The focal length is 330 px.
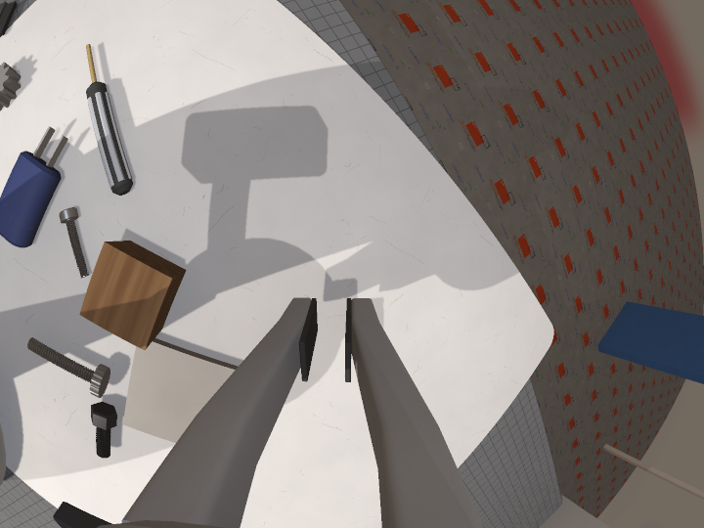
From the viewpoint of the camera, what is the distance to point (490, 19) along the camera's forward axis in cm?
119.7

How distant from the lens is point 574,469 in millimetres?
1771

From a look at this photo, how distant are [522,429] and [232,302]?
28.3 centimetres

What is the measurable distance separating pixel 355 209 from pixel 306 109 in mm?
66

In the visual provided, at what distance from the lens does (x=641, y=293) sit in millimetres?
1824

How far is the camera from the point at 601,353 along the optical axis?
1.662 m

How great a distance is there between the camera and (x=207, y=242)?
6.50 inches

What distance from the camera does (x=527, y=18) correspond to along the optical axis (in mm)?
1279

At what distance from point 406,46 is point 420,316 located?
1237mm

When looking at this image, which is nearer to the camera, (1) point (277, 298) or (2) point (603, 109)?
(1) point (277, 298)

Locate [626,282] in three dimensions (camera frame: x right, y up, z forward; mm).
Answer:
(1854, -122, 1703)

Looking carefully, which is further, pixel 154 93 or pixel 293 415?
pixel 293 415

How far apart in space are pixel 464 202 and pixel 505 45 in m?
1.573

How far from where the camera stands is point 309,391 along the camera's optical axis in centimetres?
19.0

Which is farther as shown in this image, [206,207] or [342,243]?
[342,243]

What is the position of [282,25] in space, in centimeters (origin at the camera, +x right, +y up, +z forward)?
(-4.3, 14.7, 16.5)

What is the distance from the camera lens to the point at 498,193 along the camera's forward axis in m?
1.251
